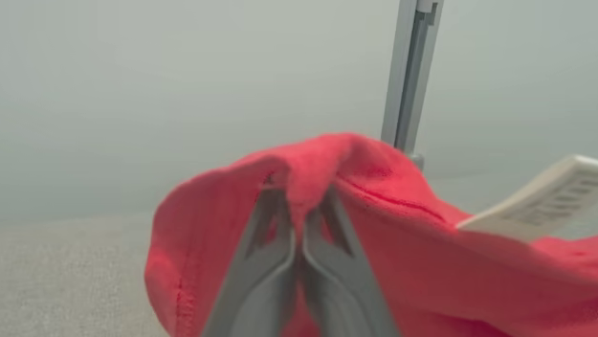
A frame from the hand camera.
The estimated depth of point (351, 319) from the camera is 7.0 cm.
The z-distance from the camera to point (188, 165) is 71.3 cm.
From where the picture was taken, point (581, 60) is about 80.4 cm away.
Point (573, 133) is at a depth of 88.6 cm.
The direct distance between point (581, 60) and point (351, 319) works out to 91.0 cm.
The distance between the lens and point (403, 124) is 79.4 cm.
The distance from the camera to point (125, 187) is 70.5 cm.
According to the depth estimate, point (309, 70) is 69.3 cm from the camera.
